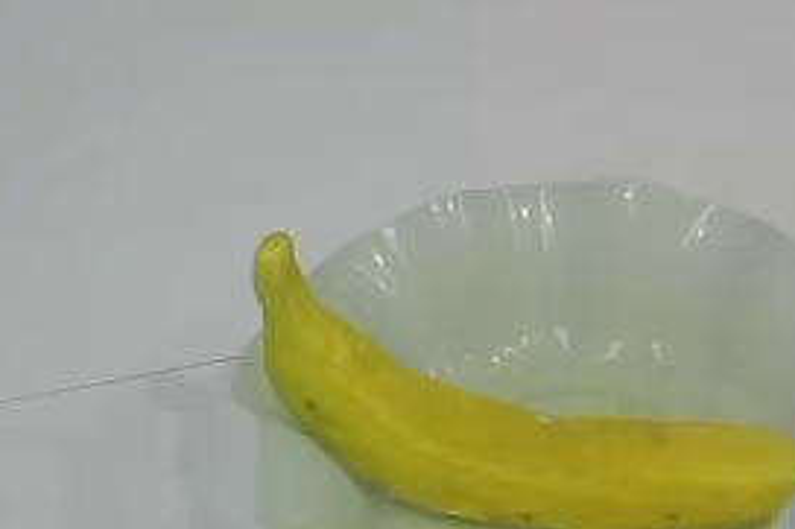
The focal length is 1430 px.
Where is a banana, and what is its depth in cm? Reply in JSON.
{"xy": [451, 451], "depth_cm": 47.9}
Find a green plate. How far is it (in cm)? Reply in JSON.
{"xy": [594, 293], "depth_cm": 55.9}
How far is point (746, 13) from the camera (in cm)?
77.0
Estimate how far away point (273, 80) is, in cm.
72.4
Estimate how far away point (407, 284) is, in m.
0.54
